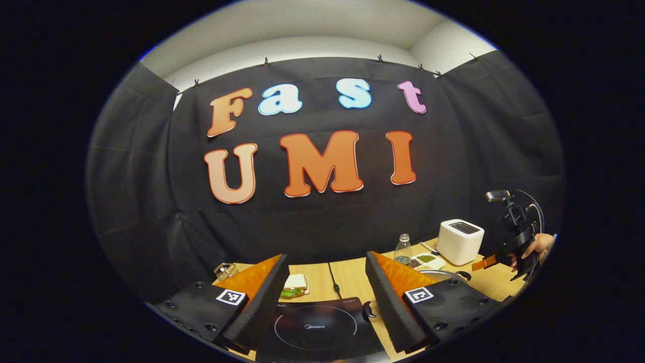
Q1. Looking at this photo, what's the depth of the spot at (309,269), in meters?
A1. 0.579 m

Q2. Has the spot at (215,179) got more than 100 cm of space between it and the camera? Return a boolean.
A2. false

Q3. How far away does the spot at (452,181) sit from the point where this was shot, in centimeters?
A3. 71.0 cm

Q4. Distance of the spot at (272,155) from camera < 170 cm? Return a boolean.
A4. true

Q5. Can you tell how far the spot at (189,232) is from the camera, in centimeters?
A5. 61.7 cm

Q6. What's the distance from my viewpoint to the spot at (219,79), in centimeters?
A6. 65.9 cm

